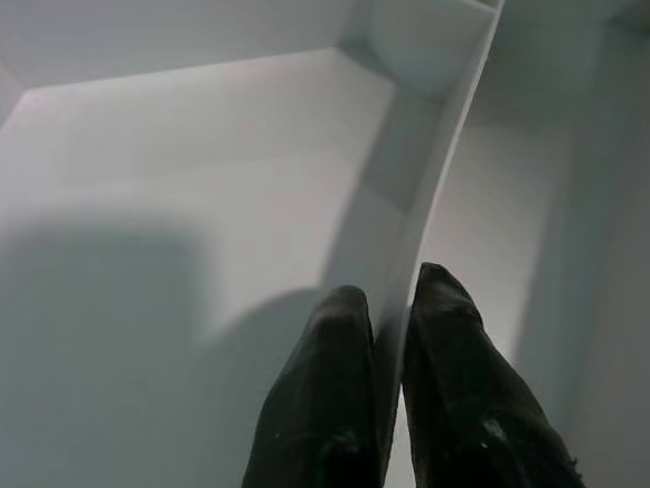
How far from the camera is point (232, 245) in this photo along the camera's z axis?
0.141m

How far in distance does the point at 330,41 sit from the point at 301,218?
75mm

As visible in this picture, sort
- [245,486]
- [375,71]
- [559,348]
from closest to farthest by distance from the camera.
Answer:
[245,486] < [559,348] < [375,71]

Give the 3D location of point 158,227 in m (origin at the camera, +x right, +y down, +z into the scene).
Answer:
(-0.053, -0.005, 0.146)

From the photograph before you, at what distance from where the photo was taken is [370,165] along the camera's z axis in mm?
151

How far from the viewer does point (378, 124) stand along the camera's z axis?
0.160 metres

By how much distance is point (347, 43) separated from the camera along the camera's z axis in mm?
171

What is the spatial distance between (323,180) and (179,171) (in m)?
0.051

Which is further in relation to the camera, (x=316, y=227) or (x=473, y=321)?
(x=316, y=227)

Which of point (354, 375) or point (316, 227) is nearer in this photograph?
point (354, 375)

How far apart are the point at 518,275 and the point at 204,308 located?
0.095m

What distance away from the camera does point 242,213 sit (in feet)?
0.480

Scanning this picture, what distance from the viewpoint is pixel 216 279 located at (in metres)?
0.138

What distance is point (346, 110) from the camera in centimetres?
16.4

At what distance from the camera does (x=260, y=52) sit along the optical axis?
17.7 centimetres

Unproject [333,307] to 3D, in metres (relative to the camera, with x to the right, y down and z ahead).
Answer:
(0.002, 0.011, 0.077)

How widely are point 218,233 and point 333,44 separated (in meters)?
0.087

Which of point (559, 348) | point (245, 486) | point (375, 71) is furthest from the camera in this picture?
point (375, 71)

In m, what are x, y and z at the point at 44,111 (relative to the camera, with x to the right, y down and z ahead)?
(-0.112, -0.053, 0.181)

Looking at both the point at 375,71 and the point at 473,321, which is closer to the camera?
the point at 473,321

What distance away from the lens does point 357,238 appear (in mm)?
137

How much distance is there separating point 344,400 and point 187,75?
0.160 metres

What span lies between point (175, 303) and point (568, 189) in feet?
0.424
